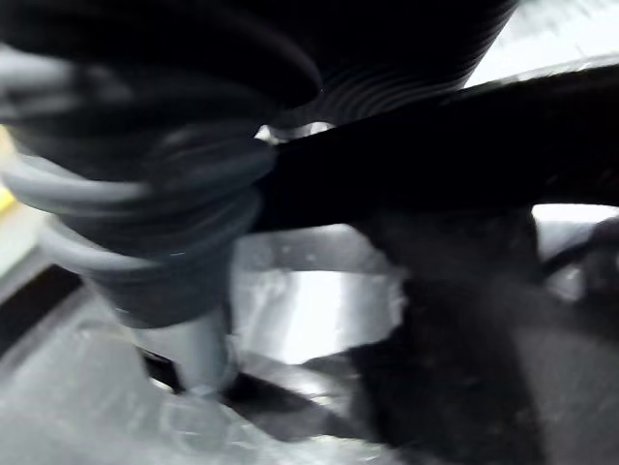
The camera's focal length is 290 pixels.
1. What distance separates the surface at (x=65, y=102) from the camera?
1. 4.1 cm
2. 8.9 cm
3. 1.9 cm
2
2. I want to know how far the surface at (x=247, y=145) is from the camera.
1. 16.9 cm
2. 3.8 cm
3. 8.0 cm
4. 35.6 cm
3
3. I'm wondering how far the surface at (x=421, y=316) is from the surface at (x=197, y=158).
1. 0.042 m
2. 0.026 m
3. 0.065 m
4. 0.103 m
4
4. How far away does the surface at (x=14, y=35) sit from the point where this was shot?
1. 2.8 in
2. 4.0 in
1
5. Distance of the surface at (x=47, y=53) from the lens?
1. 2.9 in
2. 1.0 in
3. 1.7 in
1
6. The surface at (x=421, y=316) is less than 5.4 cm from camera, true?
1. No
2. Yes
1
